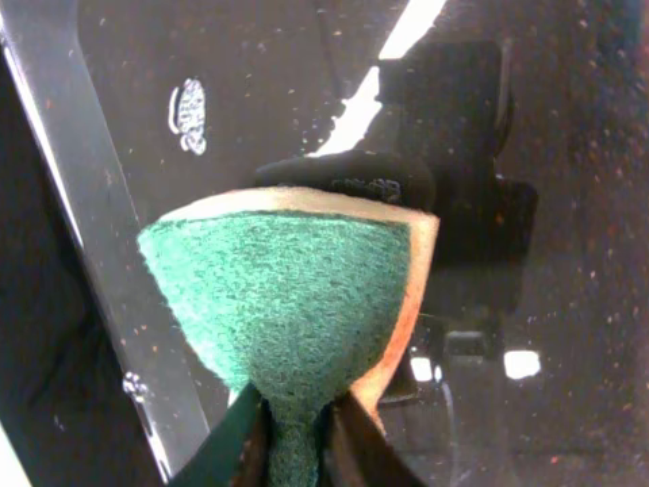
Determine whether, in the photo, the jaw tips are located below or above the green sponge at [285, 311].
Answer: below
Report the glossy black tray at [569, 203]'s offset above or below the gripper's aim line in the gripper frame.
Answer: up: 3.7 centimetres
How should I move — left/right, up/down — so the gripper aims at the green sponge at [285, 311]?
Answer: left: 0.1 centimetres, then up: 2.7 centimetres
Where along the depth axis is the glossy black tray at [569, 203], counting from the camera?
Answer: 10.2 centimetres
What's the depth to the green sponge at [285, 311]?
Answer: 7.9 centimetres
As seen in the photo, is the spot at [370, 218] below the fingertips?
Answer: no
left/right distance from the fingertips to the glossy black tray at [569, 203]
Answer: right: 6.5 centimetres
